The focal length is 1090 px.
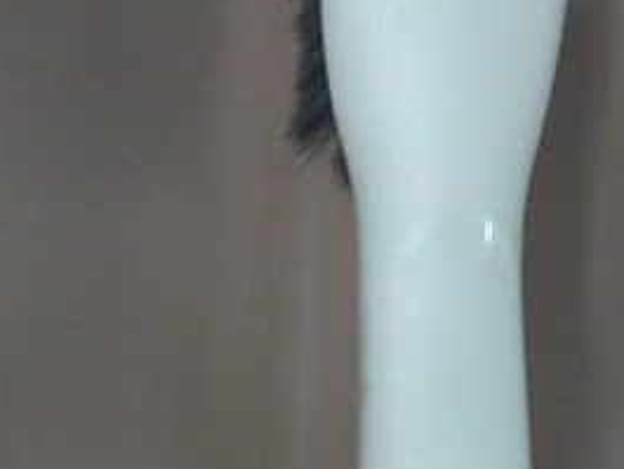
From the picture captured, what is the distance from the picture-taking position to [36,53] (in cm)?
23.6

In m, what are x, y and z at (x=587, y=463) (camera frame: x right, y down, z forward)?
(0.060, 0.049, 0.231)

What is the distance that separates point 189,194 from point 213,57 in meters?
0.029

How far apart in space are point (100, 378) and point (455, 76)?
0.371 ft

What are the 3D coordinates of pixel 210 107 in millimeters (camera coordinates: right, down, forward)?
(-21, -26, 234)

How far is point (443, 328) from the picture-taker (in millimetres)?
147

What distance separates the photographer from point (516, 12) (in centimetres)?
15.9

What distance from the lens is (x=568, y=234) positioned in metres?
0.235

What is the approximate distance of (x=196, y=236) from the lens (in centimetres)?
23.3

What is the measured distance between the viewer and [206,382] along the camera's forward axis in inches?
9.10

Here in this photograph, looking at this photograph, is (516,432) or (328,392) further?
(328,392)

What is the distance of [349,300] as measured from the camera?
0.235 meters

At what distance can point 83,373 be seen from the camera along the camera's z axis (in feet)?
0.760

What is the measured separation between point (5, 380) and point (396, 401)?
0.114m

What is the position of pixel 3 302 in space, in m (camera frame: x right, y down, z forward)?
(-0.065, 0.015, 0.233)

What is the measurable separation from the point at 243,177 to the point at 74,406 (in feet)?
0.197

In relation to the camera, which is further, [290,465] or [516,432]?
[290,465]

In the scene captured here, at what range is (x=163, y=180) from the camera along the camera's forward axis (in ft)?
0.766

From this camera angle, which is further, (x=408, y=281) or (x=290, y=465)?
(x=290, y=465)

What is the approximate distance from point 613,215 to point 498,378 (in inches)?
3.96

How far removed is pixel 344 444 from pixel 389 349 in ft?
0.283
